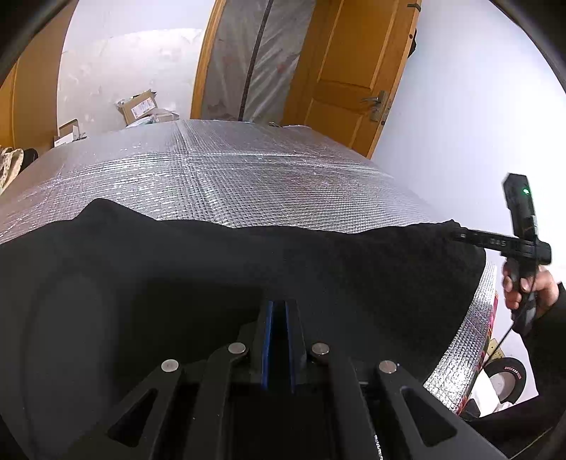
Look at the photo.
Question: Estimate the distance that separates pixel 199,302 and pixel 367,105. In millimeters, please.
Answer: 1232

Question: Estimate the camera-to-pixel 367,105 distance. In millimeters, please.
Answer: 909

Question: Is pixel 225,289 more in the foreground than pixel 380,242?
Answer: yes

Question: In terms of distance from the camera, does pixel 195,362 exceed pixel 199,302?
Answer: no

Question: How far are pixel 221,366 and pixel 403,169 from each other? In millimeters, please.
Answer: 1181

